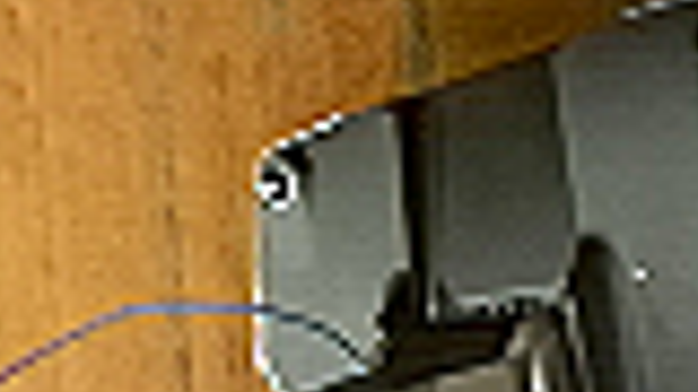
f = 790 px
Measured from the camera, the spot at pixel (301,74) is 1.30 m away.
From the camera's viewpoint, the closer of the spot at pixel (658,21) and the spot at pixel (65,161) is the spot at pixel (658,21).
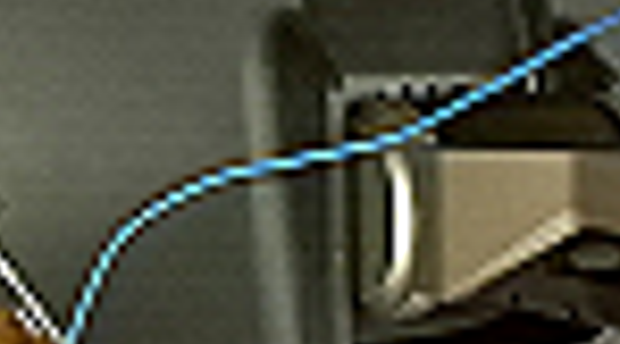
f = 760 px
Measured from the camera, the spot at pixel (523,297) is 0.36 m away.
